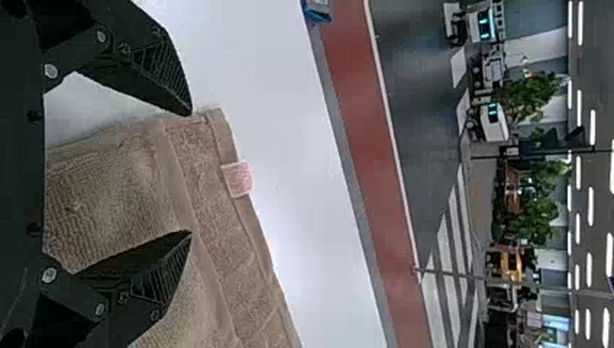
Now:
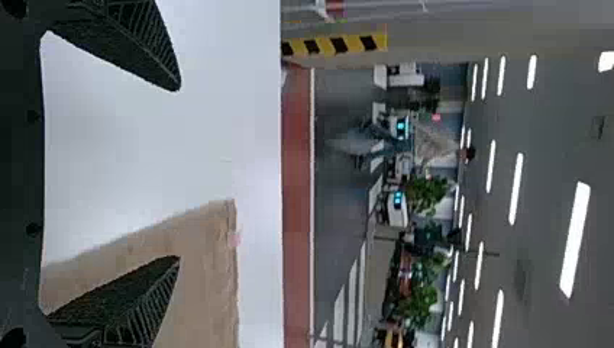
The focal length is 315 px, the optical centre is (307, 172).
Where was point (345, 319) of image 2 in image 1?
[452, 249]
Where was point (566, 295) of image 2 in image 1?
out of view
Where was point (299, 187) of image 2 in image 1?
[373, 119]
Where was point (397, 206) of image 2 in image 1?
[493, 119]
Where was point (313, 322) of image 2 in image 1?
[417, 255]
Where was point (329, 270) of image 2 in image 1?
[425, 201]
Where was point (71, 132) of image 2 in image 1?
out of view
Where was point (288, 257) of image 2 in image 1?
[377, 195]
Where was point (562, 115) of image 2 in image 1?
out of view
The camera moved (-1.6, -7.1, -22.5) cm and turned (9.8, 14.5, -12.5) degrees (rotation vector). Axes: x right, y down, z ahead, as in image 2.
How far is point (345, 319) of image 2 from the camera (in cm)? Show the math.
Same point in image 1: (452, 249)
Lens distortion: small
Without the rotation = (452, 249) rotated by (-9.8, -14.5, 12.5) degrees = (345, 322)
Parallax in y = 322 − 319 = 3 px, too small to triangulate
Depth by eye ≈ 511.7 cm
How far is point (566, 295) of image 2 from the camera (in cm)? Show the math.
Same point in image 1: out of view, so can't triangulate
Depth by eye ≈ 345.8 cm
